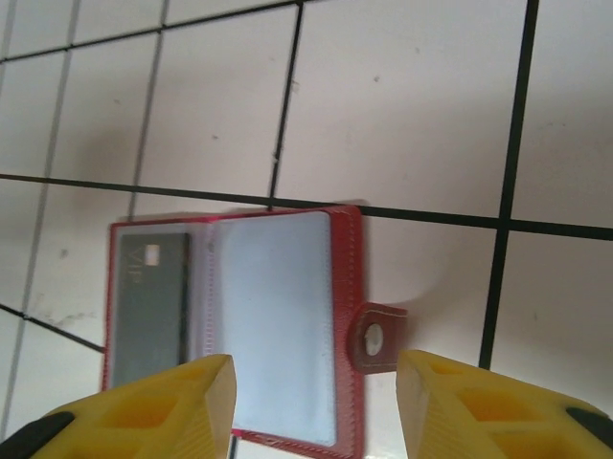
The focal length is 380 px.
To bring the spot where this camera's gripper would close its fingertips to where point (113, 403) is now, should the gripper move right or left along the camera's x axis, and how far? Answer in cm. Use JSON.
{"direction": "left", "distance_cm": 3.7}

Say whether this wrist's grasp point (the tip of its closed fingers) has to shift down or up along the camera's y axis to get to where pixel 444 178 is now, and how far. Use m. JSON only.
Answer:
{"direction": "up", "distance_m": 0.056}

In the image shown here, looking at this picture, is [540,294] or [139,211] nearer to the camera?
[540,294]

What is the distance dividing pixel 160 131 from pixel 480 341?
0.199 metres

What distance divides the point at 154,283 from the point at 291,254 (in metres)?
0.089

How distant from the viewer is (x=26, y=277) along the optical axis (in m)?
0.276

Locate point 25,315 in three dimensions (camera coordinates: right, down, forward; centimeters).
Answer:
(-20.4, 5.9, 27.2)

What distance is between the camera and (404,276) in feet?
0.485

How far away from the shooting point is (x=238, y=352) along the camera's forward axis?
7.10 inches

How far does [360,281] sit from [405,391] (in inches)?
2.85

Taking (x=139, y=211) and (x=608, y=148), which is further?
(x=139, y=211)

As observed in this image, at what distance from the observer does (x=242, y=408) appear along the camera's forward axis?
17.6 cm

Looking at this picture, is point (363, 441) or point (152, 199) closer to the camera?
point (363, 441)

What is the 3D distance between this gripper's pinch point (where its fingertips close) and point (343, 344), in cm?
6.5

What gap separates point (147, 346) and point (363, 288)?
0.130 metres

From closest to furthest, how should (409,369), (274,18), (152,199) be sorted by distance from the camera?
(409,369) → (274,18) → (152,199)

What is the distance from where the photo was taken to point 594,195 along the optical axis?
0.399ft

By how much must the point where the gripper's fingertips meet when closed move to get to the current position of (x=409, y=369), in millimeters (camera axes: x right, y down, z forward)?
(20, -5, -11)

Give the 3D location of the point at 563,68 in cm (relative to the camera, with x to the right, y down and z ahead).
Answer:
(8.9, -5.7, 12.9)

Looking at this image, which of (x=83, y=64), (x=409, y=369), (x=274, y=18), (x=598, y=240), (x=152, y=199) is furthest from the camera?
(x=83, y=64)

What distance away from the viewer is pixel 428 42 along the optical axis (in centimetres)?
15.2

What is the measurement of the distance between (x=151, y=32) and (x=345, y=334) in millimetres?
220

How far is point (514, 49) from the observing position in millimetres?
137

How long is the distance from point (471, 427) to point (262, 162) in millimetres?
150

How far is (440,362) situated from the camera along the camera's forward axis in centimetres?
8.1

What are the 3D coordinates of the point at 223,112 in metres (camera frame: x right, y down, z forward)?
(-0.044, -0.064, 0.200)

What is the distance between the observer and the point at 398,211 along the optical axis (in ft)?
0.497
